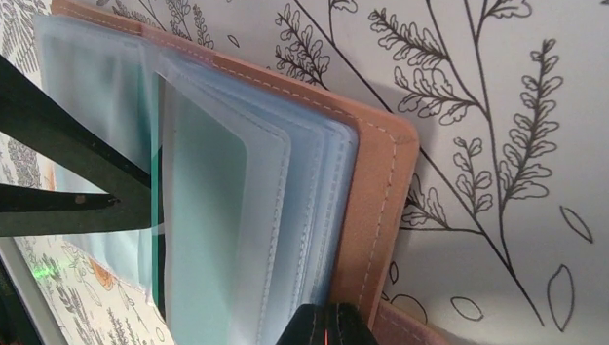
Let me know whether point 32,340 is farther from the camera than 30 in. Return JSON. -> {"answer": false}
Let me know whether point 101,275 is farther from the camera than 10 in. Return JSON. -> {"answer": false}
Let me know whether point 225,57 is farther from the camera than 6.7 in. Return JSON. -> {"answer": false}
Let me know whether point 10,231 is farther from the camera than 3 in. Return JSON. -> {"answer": true}
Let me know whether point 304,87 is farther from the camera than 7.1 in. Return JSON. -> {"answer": false}
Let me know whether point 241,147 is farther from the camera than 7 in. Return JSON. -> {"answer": false}
